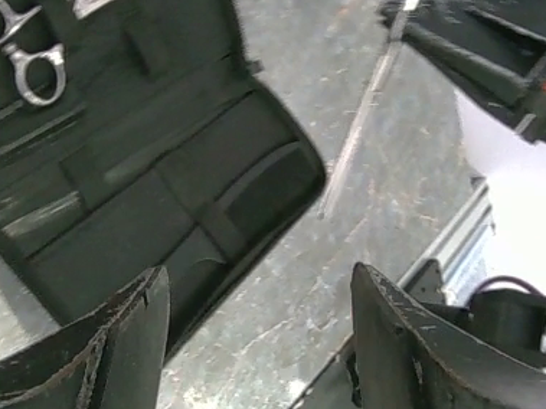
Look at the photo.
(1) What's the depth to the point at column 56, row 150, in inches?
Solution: 11.3 in from the camera.
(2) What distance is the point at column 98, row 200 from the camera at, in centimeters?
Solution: About 30.5 cm.
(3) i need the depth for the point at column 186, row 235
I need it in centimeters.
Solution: 33.4 cm or so.
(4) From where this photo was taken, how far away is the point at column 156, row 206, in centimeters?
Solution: 32.7 cm or so.
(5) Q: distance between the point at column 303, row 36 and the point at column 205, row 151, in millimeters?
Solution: I get 163 mm.
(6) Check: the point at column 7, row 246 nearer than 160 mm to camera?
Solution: no
